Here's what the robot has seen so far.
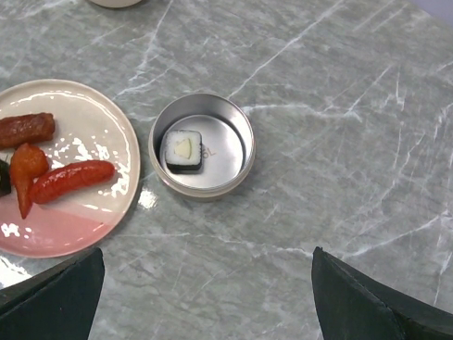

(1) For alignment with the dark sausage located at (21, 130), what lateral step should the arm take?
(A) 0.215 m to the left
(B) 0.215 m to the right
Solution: (A) 0.215 m to the left
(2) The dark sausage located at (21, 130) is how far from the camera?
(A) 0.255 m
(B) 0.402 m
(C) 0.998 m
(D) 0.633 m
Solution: (B) 0.402 m
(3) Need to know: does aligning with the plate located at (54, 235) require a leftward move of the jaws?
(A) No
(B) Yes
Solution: (B) Yes
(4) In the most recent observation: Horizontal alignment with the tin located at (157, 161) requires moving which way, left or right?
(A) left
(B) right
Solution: (A) left
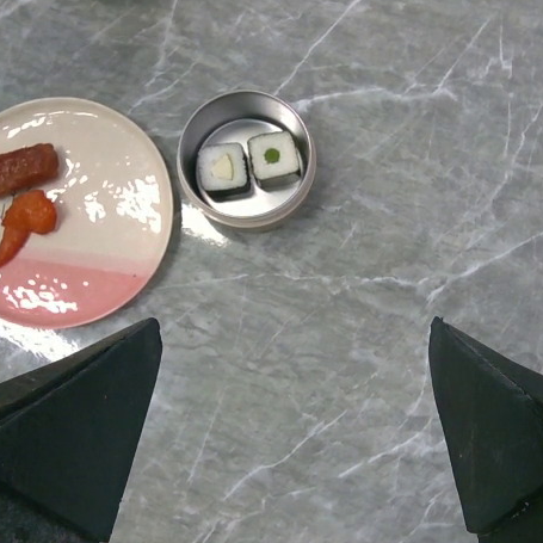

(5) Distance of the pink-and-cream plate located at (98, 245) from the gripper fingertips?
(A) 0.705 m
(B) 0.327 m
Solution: (B) 0.327 m
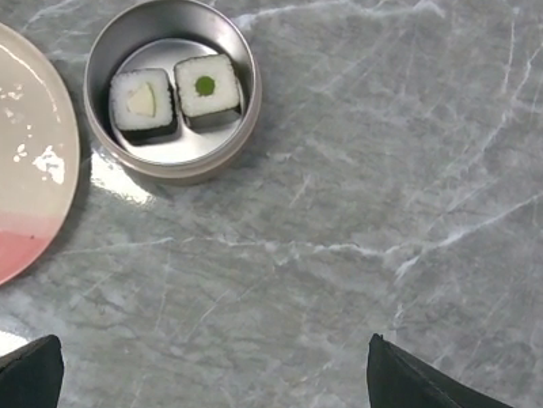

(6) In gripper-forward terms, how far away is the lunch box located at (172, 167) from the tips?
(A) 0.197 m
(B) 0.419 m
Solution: (A) 0.197 m
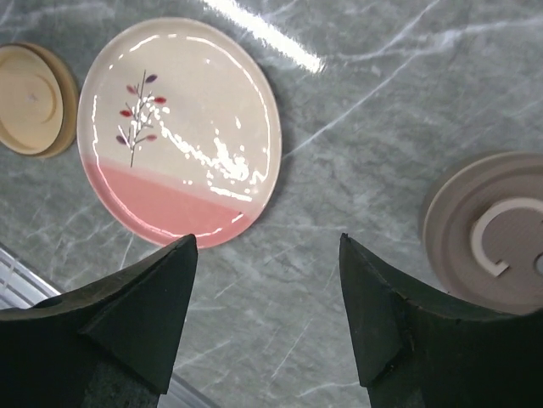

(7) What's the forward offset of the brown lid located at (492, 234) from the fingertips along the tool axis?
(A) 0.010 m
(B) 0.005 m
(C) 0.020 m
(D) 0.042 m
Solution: (D) 0.042 m
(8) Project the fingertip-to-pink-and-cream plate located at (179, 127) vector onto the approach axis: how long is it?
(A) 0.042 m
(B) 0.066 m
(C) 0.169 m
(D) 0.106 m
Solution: (C) 0.169 m
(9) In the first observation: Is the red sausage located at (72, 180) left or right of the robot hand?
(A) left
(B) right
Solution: (A) left
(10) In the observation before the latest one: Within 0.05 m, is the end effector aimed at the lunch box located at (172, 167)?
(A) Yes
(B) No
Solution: (B) No
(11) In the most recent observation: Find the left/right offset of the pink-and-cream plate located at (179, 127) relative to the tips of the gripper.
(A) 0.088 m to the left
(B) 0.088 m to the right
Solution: (A) 0.088 m to the left
